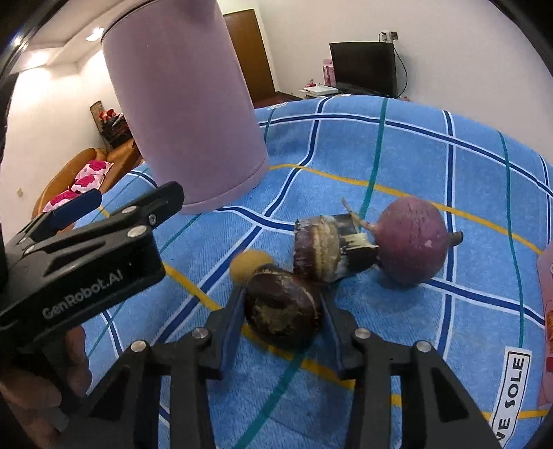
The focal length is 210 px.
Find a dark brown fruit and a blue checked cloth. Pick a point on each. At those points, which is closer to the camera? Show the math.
Dark brown fruit: at (282, 307), depth ≈ 9.6 cm
Blue checked cloth: at (432, 166), depth ≈ 15.7 cm
Compare the depths: 9.6 < 15.7
Closer to the camera: dark brown fruit
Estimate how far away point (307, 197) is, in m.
0.181
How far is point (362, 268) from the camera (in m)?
0.113
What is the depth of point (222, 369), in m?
0.063
